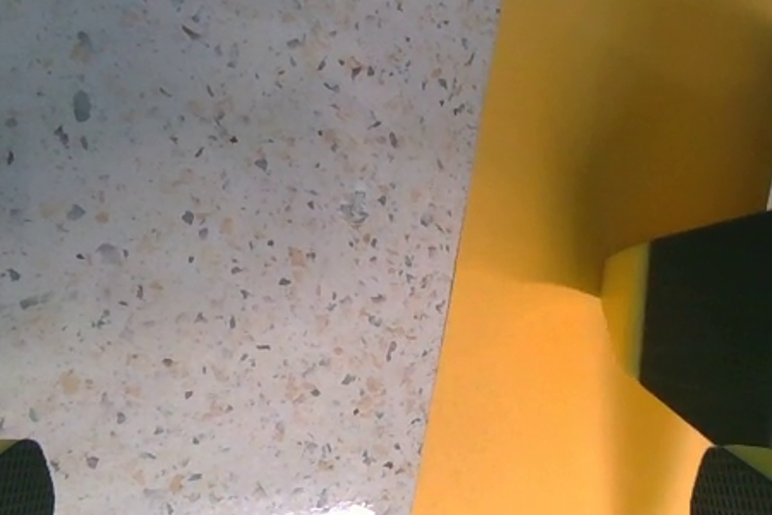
[request] In the camera on the hand, the paper near (644, 52) is how much up or down from the gripper center line? A rough figure will do. Spell it out.
[reply] One inch up
[request] Sideways, where's the paper near (644, 52) compared to the fingertips? A rough figure will do. Spell it out.
[reply] Three inches right
[request] what depth is the paper near (644, 52) at
A rough figure will do. Spell it out.
[reply] Eight inches
